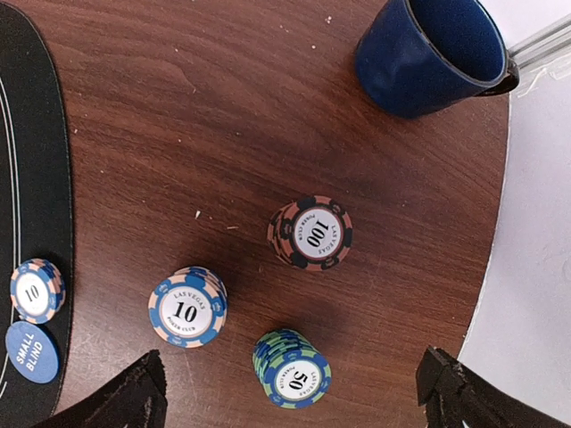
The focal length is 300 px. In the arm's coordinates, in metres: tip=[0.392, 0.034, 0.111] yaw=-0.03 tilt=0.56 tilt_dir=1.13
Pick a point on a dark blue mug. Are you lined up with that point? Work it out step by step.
Dark blue mug: pixel (429, 53)
Going straight down, the gripper lands at: (257, 311)
Offset right in the image ≈ 0.082 m
Offset up in the image ≈ 0.143 m
Image right, in the arm's axes = (cos(yaw), sin(yaw)) = (cos(-0.03), sin(-0.03)) = (1.000, -0.030)
Image up, in the arm's axes = (-sin(yaw), cos(yaw)) = (0.030, 1.000)
Move = offset right × image right + offset up × image up = 0.082 × (1.000, -0.030) + 0.143 × (0.030, 1.000) = (0.086, 0.141) m
Target = tip + move = (0.392, 0.034) + (0.086, 0.141) = (0.478, 0.175) m
Length of the move = √(0.086² + 0.141²) = 0.165 m
Lined up (within 0.02 m)? 0.165 ≥ 0.02, so no
